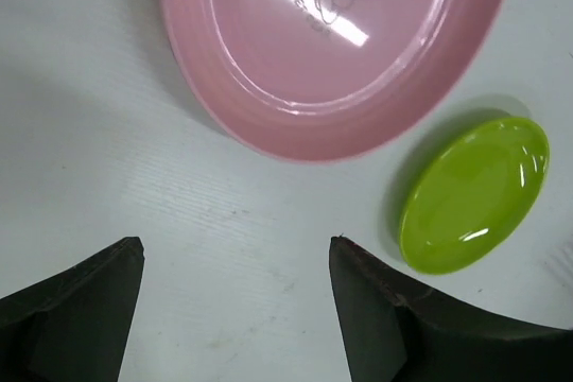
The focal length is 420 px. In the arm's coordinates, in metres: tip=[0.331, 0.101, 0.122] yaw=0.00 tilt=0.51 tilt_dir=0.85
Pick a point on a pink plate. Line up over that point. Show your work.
Pink plate: pixel (317, 46)
Spot straight below the gripper: (172, 139)
Gap right in the picture ≈ 0.090 m
Gap up in the picture ≈ 0.046 m
Picture right, in the arm's axes = (cos(yaw), sin(yaw)) = (cos(0.00), sin(0.00)) = (1.000, 0.000)
Picture up, in the arm's axes = (-sin(yaw), cos(yaw)) = (0.000, 1.000)
Move = gap right × picture right + gap up × picture up = 0.090 × (1.000, 0.000) + 0.046 × (0.000, 1.000) = (0.090, 0.046) m
Target = tip + move = (0.331, 0.101) + (0.090, 0.046) = (0.421, 0.147) m
Distance to move = √(0.090² + 0.046²) = 0.101 m
Lined up before the move (within 0.02 m)? 0.101 ≥ 0.02, so no
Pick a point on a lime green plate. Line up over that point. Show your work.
Lime green plate: pixel (481, 186)
Spot straight below the gripper: (172, 139)
Gap right in the picture ≈ 0.257 m
Gap up in the picture ≈ -0.077 m
Picture right, in the arm's axes = (cos(yaw), sin(yaw)) = (cos(0.00), sin(0.00)) = (1.000, 0.000)
Picture up, in the arm's axes = (-sin(yaw), cos(yaw)) = (0.000, 1.000)
Move = gap right × picture right + gap up × picture up = 0.257 × (1.000, 0.000) + (-0.077) × (0.000, 1.000) = (0.257, -0.077) m
Target = tip + move = (0.331, 0.101) + (0.257, -0.077) = (0.588, 0.024) m
Distance to move = √(0.257² + (-0.077)²) = 0.268 m
Lined up before the move (within 0.02 m)? 0.268 ≥ 0.02, so no
